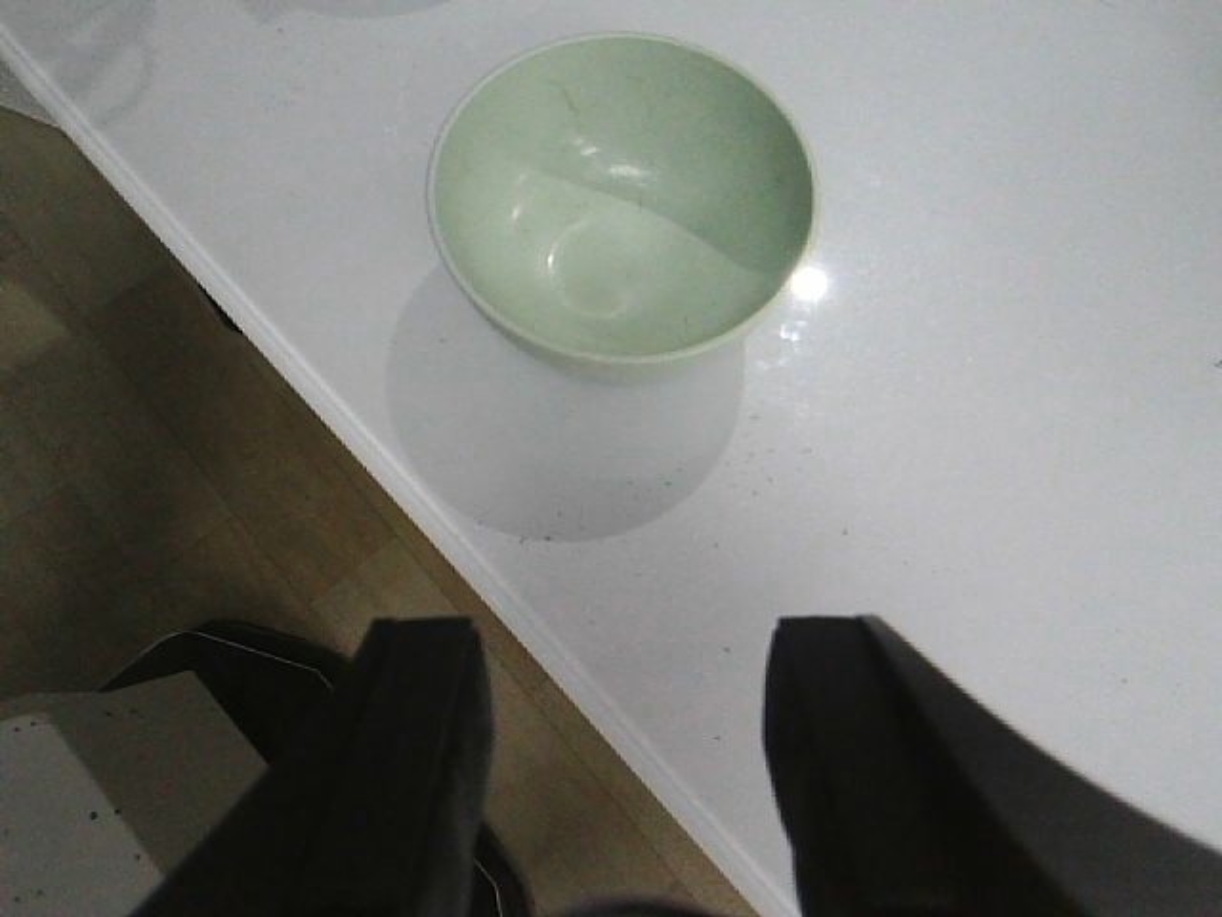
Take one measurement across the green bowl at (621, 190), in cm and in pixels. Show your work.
True size ≈ 12.8 cm
Opposite edges: (430, 200), (812, 200)
Size in pixels = 812 − 430 = 382 px
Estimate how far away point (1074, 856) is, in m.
0.069
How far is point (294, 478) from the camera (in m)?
1.156
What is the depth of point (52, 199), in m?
1.293
